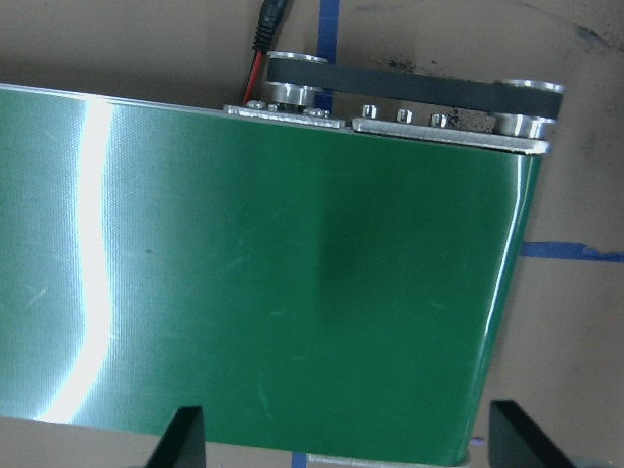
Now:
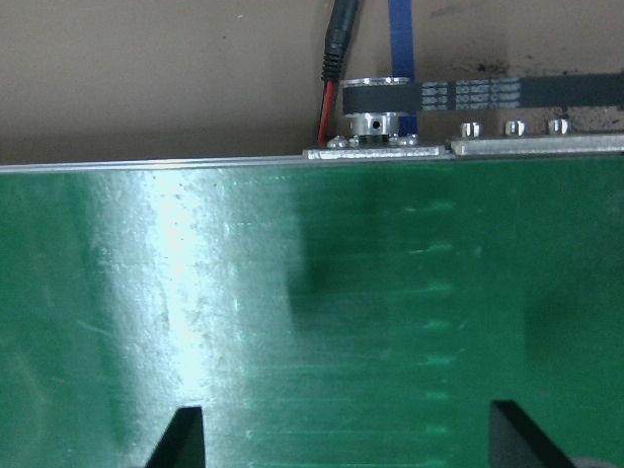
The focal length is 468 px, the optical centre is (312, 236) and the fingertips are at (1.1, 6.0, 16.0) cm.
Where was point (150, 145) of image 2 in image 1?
[81, 79]
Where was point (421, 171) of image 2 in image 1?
[324, 139]
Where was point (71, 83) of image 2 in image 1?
[8, 8]
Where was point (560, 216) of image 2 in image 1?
[430, 193]
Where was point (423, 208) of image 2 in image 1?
[322, 170]
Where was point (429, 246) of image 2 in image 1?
[326, 206]
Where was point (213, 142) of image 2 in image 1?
[143, 87]
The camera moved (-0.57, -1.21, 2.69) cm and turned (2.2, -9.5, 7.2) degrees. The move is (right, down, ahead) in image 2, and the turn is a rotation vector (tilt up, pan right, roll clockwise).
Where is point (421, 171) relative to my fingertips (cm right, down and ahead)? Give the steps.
In image 1: (324, 139)
Lens distortion: small
Corrected for the turn = (324, 139) rotated by (-2.2, 9.5, -7.2) degrees = (391, 151)
Shift in x = 391 - 421 = -30 px
Pixels from centre = 391 - 312 = 79 px
Depth = (focal length * move right - pixels from centre * move ahead) / shift = (468 * (-0.57) - 79 * 2.69) / (-30) = (-266.76 - 212.51) / (-30) = -479.27 / (-30) = 16.0 cm
Right of the camera = (x - centre x) * depth / focal length = (421 - 312) * 16.0 / 468 = 3.7 cm
Down from the camera = (y - centre y) * depth / focal length = (171 - 236) * 16.0 / 468 = -2.2 cm
Offset = (right, down, depth) - fingertips = (3.7, -2.2, 16.0) - (1.1, 6.0, 16.0) = (2.6, -8.2, 0.0) cm
Between the fingers? no
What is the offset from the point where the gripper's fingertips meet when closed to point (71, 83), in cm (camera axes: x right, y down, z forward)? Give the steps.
In image 1: (8, 8)
Lens distortion: small, but the shift is too small to rely on once the turn is undone
Depth: about 23.6 cm
Right of the camera = (x - centre x) * depth / focal length = (71 - 312) * 23.6 / 468 = -12.2 cm
Down from the camera = (y - centre y) * depth / focal length = (83 - 236) * 23.6 / 468 = -7.7 cm
Offset = (right, down, depth) - fingertips = (-12.2, -7.7, 23.6) - (1.1, 6.0, 16.0) = (-13.3, -13.7, 7.6) cm
Between the fingers? no
